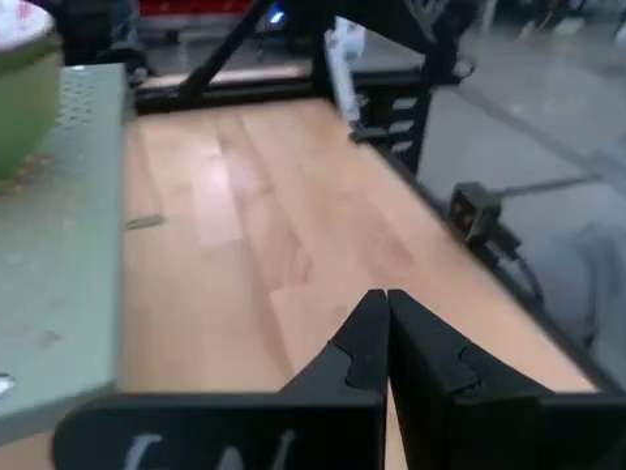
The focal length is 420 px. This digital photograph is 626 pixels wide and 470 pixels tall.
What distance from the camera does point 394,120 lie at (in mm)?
804

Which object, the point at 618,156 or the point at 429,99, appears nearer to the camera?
the point at 618,156

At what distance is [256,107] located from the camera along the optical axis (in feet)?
2.332

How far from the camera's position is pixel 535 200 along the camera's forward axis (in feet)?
6.523

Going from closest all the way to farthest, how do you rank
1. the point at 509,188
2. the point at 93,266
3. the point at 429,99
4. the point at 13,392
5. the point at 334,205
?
the point at 13,392
the point at 93,266
the point at 334,205
the point at 429,99
the point at 509,188

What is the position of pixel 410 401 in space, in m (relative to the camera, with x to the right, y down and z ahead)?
(0.018, 0.031, 0.077)

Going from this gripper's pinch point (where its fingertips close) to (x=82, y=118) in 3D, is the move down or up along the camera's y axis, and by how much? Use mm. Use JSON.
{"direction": "up", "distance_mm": 91}

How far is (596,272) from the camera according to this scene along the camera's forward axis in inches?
23.90

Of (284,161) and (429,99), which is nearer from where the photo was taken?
(284,161)

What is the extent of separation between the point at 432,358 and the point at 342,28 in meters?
0.712

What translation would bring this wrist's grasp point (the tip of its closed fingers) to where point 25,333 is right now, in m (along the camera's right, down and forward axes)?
(-0.107, 0.010, 0.028)

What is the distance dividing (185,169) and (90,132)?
0.286 meters

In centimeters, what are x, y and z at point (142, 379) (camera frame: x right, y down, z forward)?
(-11.5, 9.8, 29.6)

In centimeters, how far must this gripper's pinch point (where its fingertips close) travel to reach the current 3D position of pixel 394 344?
2.5

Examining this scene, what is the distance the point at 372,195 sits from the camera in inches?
19.29

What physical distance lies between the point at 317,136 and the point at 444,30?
347 mm

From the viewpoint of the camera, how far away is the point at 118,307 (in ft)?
0.490

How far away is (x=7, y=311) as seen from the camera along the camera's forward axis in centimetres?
14.3

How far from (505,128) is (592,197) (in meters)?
0.880

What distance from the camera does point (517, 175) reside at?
2.197 meters

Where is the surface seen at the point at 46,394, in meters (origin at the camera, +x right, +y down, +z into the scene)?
(-0.071, 0.043, 0.119)

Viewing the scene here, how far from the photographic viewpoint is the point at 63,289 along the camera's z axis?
15.0 cm

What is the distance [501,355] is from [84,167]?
29.6 cm

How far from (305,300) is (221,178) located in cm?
23.1

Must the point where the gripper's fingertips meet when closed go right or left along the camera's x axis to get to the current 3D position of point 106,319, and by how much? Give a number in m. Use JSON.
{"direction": "left", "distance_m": 0.085}

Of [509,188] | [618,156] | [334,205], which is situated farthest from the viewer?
[509,188]
